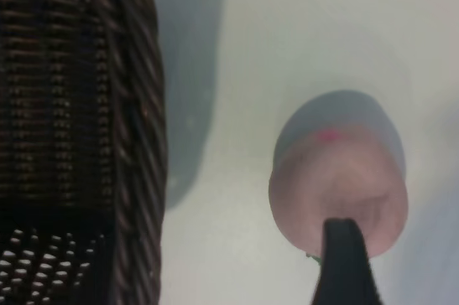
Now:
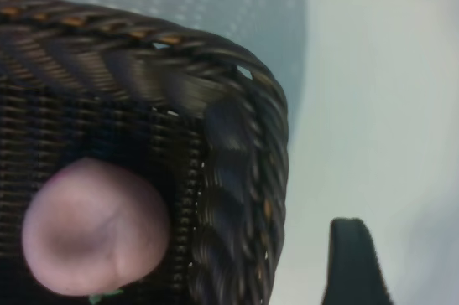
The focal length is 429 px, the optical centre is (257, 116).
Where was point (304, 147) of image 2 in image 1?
[251, 30]
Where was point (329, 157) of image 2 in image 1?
[280, 39]
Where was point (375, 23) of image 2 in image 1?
out of view
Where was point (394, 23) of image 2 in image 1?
out of view
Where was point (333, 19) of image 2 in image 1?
out of view
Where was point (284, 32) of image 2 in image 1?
out of view
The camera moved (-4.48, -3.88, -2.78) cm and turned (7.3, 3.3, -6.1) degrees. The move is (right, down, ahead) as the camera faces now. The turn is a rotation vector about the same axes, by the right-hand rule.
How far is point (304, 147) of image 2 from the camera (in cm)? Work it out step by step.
Same point in image 1: (251, 30)
Lens distortion: small
Without the rotation = (251, 30) rotated by (-7.3, -3.3, 6.1) degrees = (233, 84)
Disparity in x = 233 - 304 = -71 px
Pixels from centre = 233 - 257 = -24 px
Depth = (focal length × move right - pixels from centre × move ahead) / disparity = (429 × (-4.48) - (-24) × (-2.78)) / (-71) = (-1921.92 - 66.72) / (-71) = -1988.64 / (-71) = 28.0 cm
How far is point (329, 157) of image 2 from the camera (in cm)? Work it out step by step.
Same point in image 1: (280, 39)
Lens distortion: small
Without the rotation = (280, 39) rotated by (-7.3, -3.3, 6.1) degrees = (260, 96)
Disparity in x = 260 - 329 = -69 px
Pixels from centre = 260 - 257 = 3 px
Depth = (focal length × move right - pixels from centre × move ahead) / disparity = (429 × (-4.48) - 3 × (-2.78)) / (-69) = (-1921.92 - (-8.34)) / (-69) = -1913.58 / (-69) = 27.7 cm
